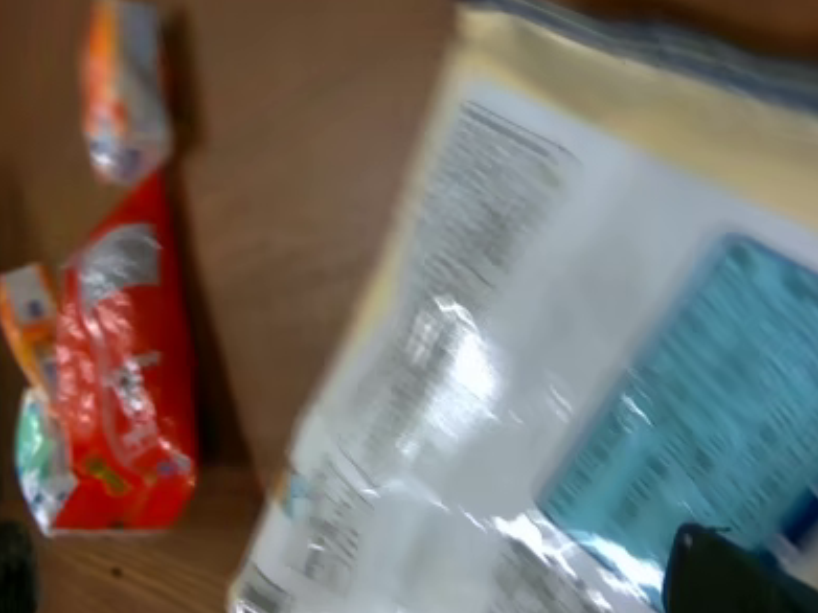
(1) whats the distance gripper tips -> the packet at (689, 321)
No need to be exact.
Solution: approx. 8 centimetres
